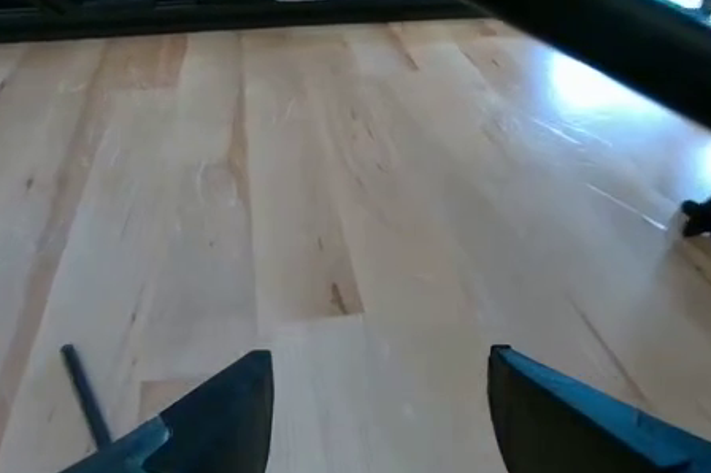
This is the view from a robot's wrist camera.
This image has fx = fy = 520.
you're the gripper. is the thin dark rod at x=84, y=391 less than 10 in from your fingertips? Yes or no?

yes

